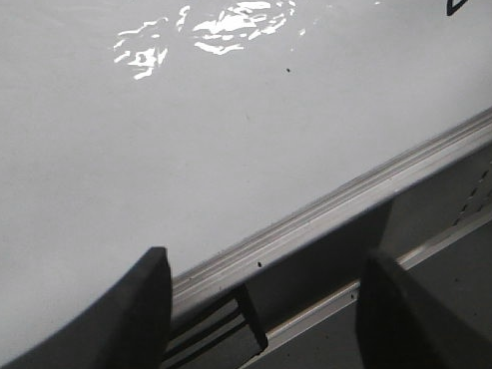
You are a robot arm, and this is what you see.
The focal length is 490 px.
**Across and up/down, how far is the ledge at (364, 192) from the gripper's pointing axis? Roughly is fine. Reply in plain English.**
It's 2in to the right and 2in down.

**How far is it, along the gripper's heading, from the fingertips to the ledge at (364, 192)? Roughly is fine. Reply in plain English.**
Roughly 6in ahead of the tips.

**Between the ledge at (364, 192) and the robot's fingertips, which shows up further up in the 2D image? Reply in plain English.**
In the 2D image, the ledge at (364, 192) appears further up.

